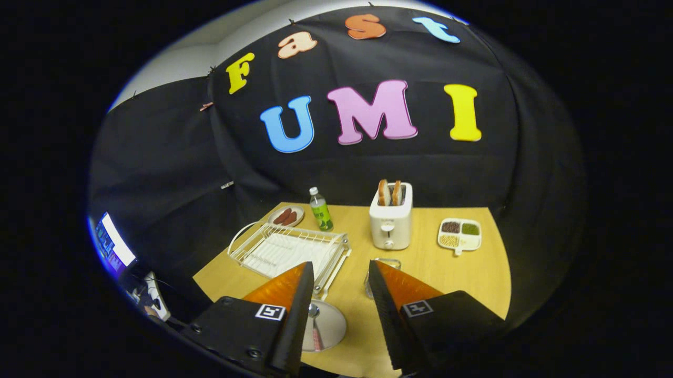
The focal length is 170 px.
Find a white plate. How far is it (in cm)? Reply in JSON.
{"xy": [295, 208], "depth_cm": 90.6}
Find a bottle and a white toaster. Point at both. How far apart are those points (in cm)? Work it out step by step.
Bottle: pixel (318, 203), depth: about 63.4 cm
White toaster: pixel (389, 217), depth: about 45.9 cm
Offset in the image plane: about 21.8 cm
Depth offset = 63.4 - 45.9 = 17.5 cm
Distance = sqrt(offset in the image plane^2 + depth offset^2) = sqrt(21.8^2 + 17.5^2) = 28.0 cm
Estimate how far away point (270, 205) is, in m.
1.17
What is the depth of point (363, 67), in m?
0.53
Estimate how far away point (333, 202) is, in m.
0.96
